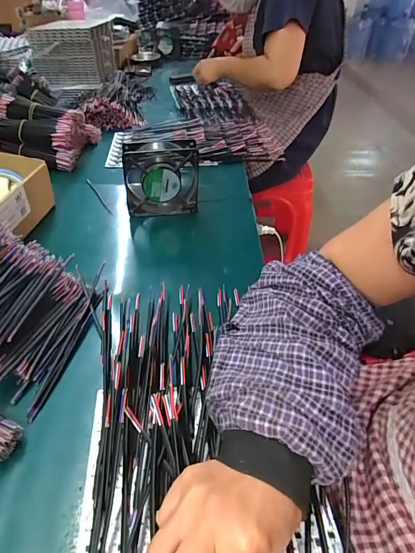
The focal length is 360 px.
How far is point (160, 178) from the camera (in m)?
0.58
